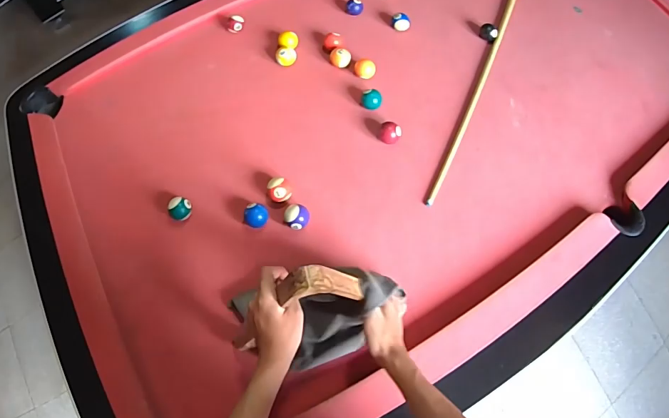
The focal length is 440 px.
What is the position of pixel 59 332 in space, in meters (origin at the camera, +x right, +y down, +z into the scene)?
(-0.502, 0.226, 0.671)

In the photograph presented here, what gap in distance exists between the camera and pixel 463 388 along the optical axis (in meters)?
0.635

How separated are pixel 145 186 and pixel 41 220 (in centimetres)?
24.7

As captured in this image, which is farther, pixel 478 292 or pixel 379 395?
pixel 478 292

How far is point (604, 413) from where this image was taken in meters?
1.262

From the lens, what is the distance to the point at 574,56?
100.5 cm

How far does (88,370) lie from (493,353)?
0.708m

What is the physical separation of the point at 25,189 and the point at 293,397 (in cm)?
73.8

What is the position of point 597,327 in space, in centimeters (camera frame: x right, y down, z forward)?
(99.5, 41.4, 137.7)

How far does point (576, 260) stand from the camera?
2.429 ft

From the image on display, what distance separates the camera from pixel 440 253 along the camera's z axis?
2.570 ft

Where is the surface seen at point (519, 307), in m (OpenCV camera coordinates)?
(0.329, 0.167, 0.711)

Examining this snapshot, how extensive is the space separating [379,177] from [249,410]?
1.671ft

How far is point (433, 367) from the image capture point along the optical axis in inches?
26.01

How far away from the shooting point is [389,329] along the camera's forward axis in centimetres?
59.1

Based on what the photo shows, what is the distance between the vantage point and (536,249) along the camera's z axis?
2.584 feet

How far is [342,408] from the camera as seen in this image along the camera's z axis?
2.088 feet

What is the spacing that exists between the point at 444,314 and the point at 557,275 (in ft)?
0.756

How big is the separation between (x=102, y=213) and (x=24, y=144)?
13.11 inches
